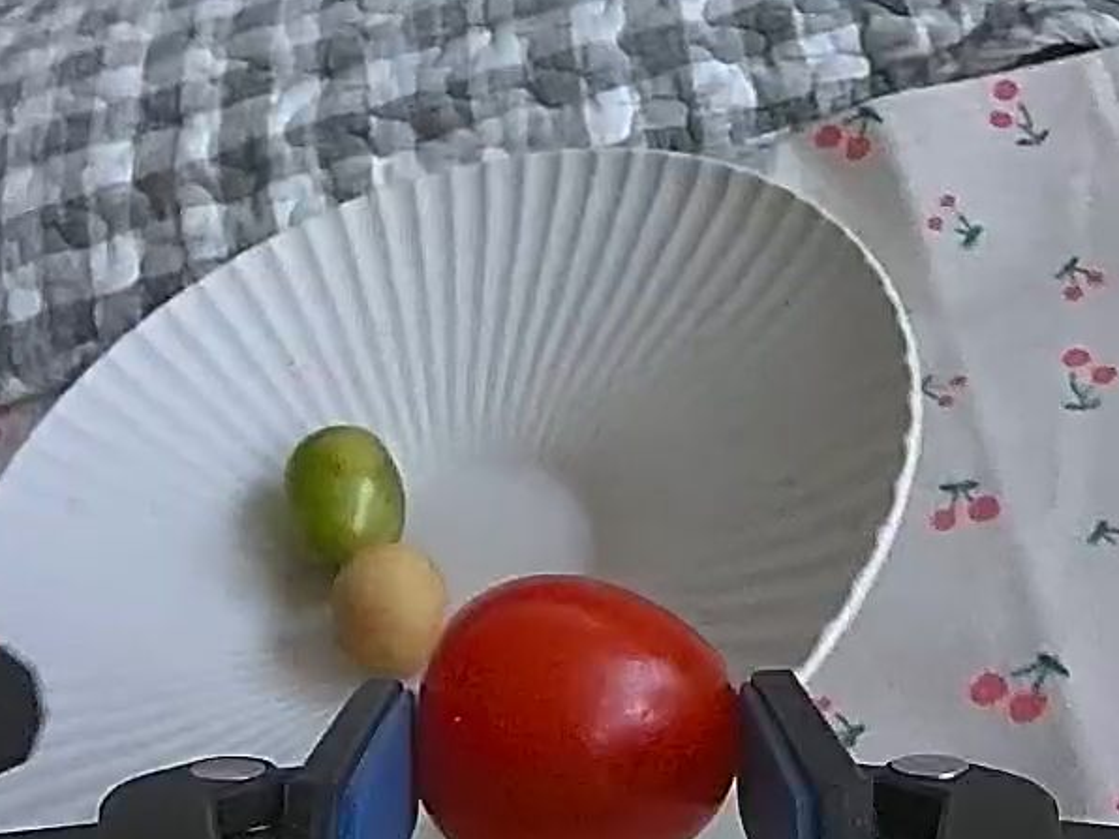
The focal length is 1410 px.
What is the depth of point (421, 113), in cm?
39.2
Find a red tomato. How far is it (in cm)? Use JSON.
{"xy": [573, 729], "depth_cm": 13.1}
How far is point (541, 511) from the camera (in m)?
0.310
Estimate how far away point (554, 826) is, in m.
0.132
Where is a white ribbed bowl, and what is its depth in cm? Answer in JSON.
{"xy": [626, 365], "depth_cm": 31.6}
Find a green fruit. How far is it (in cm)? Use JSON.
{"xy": [344, 483], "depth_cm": 30.3}
